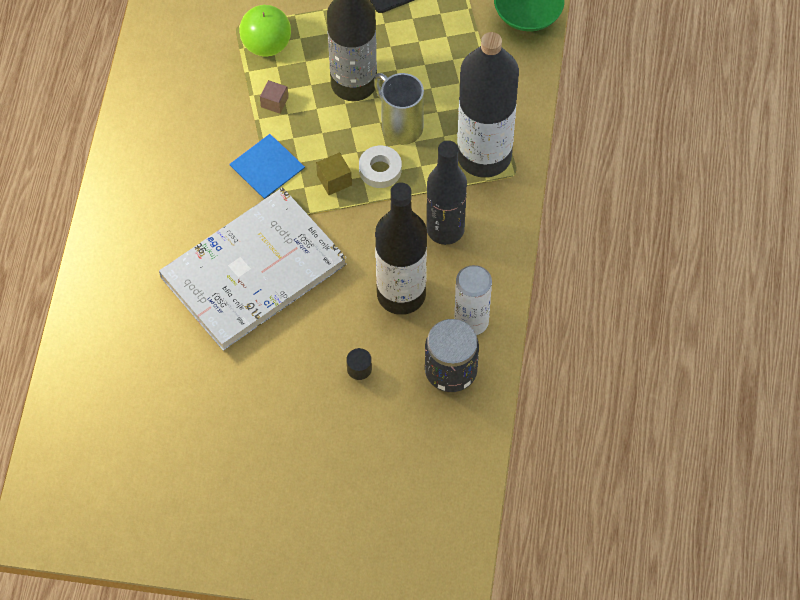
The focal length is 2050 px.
**Question:** At what distance from the camera does the bottle @ (487, 108) appear? (Unit: metres)
**Answer:** 3.08 m

**Question:** Q: distance between the bottle @ (487, 108) and point (473, 110)? (Unit: metres)
**Answer:** 0.03 m

**Question:** What's the 3D distance the cap @ (359, 364) to the tile @ (267, 166)? (Unit: metres)
**Answer:** 0.39 m

**Question:** At what distance from the camera does the cap @ (359, 364) appear? (Unit: metres)
**Answer:** 3.07 m

**Question:** Which would the camera see as farther away: point (602, 149) or point (221, 283)?
**Answer:** point (602, 149)

**Question:** How far does the camera sit from the tile @ (267, 166)? (Unit: metres)
**Answer:** 3.26 m

**Question:** Depth reading at point (367, 13)? (Unit: metres)
**Answer:** 3.16 m

